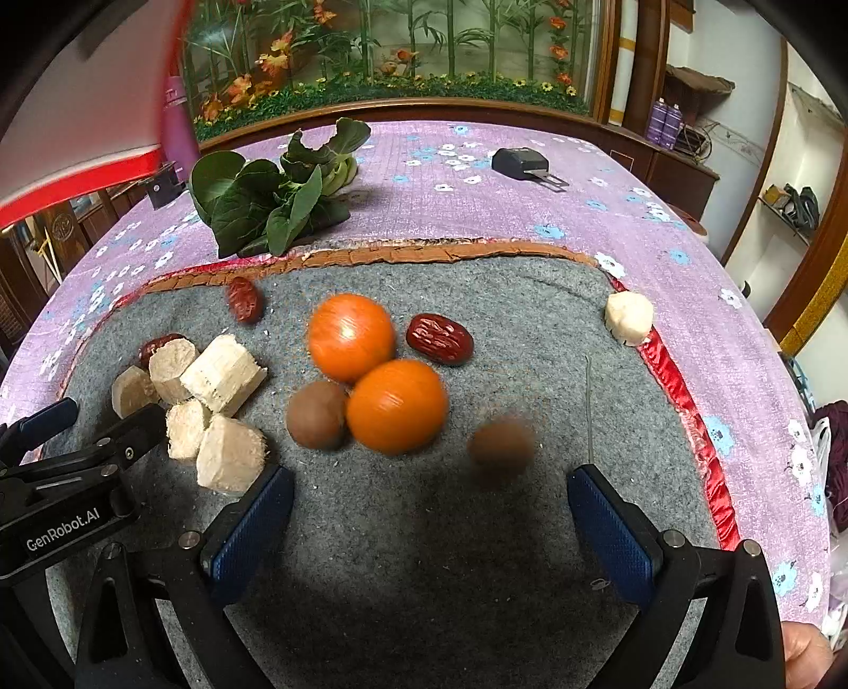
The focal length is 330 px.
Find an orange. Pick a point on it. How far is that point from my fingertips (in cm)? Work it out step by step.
Where the fingertips would meet: at (429, 467), depth ≈ 12.9 cm
Orange: at (351, 333), depth ≈ 11.2 cm
Forward = object depth - fingertip depth = 11.2 - 12.9 = -1.7 cm
Right of the fingertips ≈ -2.7 cm
Down from the fingertips ≈ -5.2 cm
Distance = √(forward² + right² + down²) = √((-1.7)² + (-2.7)² + (-5.2)²) = 6.1 cm
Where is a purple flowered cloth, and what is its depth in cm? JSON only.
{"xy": [425, 180], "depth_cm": 27.8}
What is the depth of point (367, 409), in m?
0.099
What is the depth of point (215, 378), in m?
0.110
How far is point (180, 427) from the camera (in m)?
0.105
